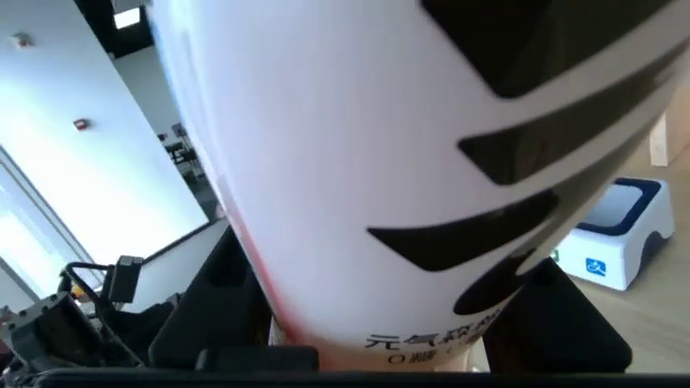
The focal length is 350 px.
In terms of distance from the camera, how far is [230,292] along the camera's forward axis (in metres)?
0.079

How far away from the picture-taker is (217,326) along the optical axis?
0.073 metres

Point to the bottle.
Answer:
(322, 162)

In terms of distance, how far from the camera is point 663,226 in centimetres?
34.6

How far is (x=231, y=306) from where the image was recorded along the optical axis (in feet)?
0.251

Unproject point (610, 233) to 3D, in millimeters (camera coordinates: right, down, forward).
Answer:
(247, 35, 325)

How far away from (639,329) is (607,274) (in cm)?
5.3

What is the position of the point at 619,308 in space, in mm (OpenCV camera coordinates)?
(250, 103, 319)

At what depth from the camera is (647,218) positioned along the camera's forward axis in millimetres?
326

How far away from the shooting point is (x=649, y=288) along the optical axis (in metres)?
0.323

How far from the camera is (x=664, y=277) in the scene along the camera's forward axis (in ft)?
1.065

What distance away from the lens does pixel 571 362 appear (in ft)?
0.217
